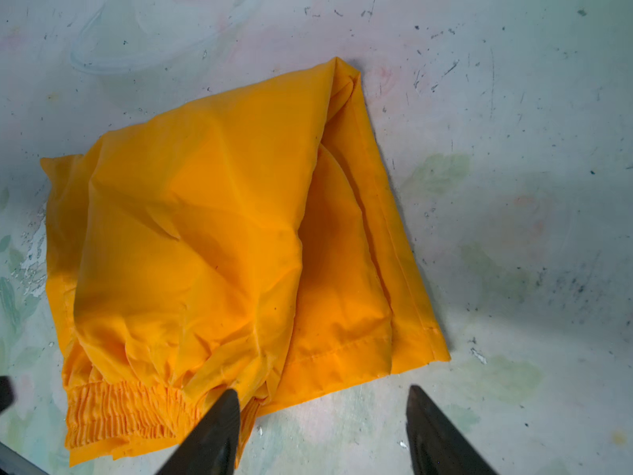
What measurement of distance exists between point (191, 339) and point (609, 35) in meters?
0.345

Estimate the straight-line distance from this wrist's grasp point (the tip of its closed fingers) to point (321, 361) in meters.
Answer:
0.104

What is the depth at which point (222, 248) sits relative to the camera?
19.7cm

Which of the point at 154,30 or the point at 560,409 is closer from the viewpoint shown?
the point at 560,409

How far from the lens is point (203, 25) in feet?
0.918

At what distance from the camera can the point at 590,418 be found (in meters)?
0.158

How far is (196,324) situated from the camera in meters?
0.190

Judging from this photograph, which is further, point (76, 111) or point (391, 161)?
point (76, 111)

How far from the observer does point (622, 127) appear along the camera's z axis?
0.569ft

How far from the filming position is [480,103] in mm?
199

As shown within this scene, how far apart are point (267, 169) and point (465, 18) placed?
0.188 meters

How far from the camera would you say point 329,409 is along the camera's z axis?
19.9 centimetres

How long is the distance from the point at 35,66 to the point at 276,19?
332 millimetres

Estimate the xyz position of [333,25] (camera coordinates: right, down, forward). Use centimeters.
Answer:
(1.5, -17.3, 23.9)

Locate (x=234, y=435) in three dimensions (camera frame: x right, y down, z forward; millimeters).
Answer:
(-27, 61, 86)

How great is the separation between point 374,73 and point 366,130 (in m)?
0.047

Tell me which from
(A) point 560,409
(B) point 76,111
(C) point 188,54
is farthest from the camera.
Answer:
(B) point 76,111

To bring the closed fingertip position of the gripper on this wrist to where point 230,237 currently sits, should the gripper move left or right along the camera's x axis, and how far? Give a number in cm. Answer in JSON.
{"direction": "left", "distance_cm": 6.2}

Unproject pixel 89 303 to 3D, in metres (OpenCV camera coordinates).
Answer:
(-0.174, 0.048, 0.204)

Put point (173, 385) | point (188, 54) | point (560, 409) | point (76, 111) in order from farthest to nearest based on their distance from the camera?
1. point (76, 111)
2. point (188, 54)
3. point (173, 385)
4. point (560, 409)

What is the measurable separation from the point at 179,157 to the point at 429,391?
243 millimetres

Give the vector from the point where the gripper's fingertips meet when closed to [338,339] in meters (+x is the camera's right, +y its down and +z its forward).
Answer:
(0.016, 0.015, 0.098)

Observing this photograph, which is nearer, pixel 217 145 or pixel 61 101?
pixel 217 145

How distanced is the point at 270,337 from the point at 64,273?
0.733ft

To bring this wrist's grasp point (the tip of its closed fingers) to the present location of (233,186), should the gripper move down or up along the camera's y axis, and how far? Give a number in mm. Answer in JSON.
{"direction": "up", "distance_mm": 86}

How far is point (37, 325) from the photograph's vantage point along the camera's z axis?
0.292m

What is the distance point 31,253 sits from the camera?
309mm
